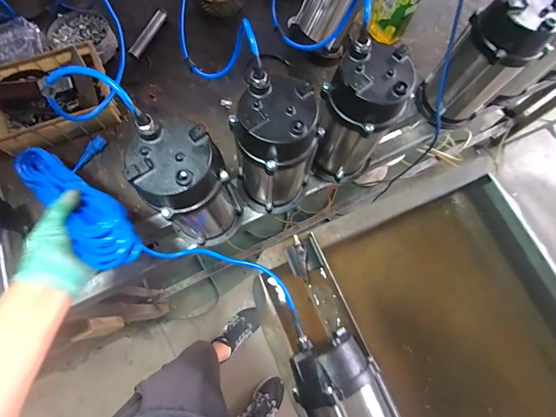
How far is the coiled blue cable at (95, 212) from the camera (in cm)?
48.5
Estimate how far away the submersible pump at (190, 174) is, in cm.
50.8
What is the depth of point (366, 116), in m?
0.496
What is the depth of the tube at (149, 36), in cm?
75.4
